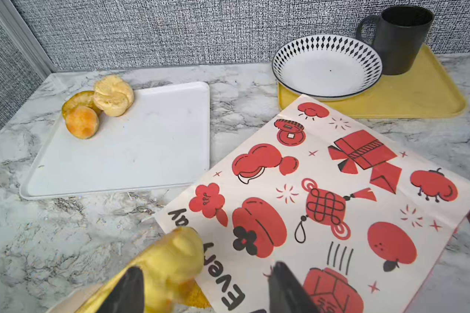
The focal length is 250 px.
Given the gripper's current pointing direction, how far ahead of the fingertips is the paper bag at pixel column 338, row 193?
Roughly 15.1 centimeters.
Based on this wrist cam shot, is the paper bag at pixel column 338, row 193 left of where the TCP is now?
nope
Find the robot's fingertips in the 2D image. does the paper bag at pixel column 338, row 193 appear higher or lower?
Higher.
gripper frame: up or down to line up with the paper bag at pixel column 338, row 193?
Down.
